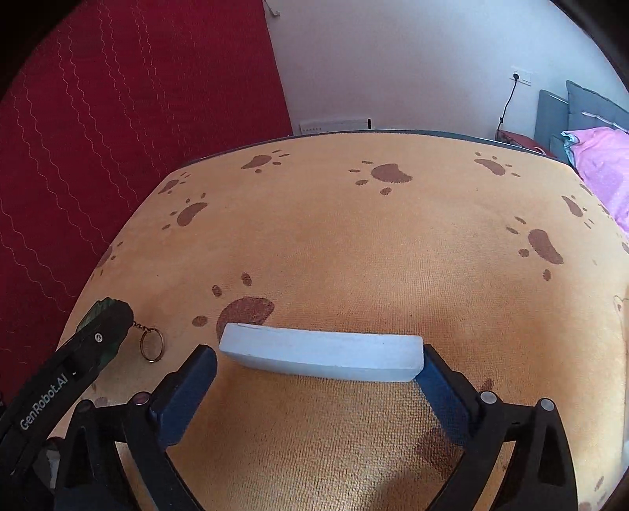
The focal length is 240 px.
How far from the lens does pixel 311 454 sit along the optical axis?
0.092 meters

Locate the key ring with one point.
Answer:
(151, 344)

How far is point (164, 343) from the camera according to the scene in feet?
0.467

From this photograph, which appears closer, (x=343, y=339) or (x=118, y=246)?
(x=343, y=339)

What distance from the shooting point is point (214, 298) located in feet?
0.523

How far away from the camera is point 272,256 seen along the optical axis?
17.3cm

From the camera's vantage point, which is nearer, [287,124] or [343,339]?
[343,339]

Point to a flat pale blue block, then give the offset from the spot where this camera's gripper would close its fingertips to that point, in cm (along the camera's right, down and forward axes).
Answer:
(322,356), offset (0.1, -0.5, -3.6)

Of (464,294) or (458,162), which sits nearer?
(464,294)

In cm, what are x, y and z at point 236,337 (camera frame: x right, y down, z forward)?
(-3.6, 2.7, 10.3)

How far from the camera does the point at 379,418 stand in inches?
3.86

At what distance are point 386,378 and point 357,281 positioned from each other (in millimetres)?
65

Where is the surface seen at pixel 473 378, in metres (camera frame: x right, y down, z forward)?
(0.082, 0.052, 0.098)

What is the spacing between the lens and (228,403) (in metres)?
0.113

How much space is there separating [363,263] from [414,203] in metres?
0.080

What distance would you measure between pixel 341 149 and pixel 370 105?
1.143m

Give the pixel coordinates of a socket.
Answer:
[523, 76]

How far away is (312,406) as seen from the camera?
0.107 m

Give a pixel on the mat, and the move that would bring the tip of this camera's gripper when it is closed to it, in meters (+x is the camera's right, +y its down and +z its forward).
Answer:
(392,256), offset (0.050, -0.051, 0.027)

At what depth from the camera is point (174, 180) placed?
335 mm
